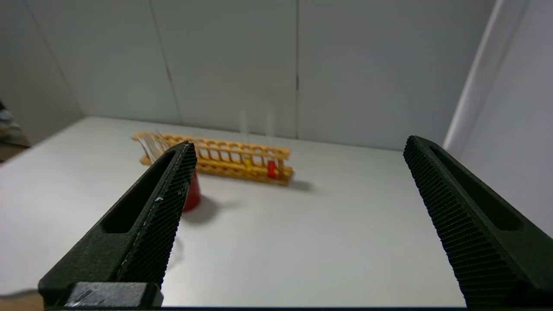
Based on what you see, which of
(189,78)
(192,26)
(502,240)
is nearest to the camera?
(502,240)

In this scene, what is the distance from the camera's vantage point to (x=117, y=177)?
73.0cm

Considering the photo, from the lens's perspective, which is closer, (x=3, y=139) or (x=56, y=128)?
(x=56, y=128)

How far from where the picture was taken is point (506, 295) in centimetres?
6.9

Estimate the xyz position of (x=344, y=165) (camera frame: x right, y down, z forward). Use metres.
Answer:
(0.174, 0.017, 0.738)

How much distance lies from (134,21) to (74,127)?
465 mm

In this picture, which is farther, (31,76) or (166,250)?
(31,76)

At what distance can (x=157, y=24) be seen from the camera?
2.495ft

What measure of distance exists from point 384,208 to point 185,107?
0.66 meters

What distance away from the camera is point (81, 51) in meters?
0.88

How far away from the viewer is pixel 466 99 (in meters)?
0.64

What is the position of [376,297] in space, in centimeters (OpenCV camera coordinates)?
(15.6, 22.3, 44.8)

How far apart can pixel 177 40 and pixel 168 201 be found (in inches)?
31.37

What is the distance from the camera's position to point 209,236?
56.1 centimetres

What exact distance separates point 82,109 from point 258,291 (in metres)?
0.98

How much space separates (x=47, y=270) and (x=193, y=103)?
0.56 metres

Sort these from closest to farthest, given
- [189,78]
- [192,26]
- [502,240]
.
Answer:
1. [502,240]
2. [192,26]
3. [189,78]

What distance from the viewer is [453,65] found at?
62.5cm

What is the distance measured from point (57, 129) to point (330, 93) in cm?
111.1

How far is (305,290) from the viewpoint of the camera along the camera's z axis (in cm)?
46.1

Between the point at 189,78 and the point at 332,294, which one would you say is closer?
the point at 332,294

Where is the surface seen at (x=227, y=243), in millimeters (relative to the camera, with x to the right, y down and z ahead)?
(-98, 164, 546)

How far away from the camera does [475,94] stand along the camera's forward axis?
0.62m
